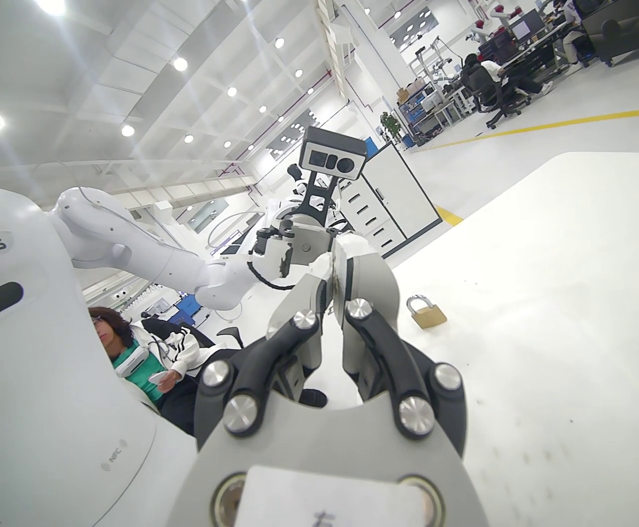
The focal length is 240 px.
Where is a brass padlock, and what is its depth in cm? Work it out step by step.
Position in the image: (427, 317)
Opposite edges: (415, 320), (433, 304)
Span in pixels = sqrt((433 - 415)^2 + (320 - 304)^2) = 24 px
Physical span: about 4.0 cm
Distance from the camera = focal length * physical span / span in pixels = 240 * 4.0 / 24 = 40.0 cm
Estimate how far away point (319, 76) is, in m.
5.523
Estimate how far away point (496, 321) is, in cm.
30.5
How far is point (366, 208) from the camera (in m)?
1.983
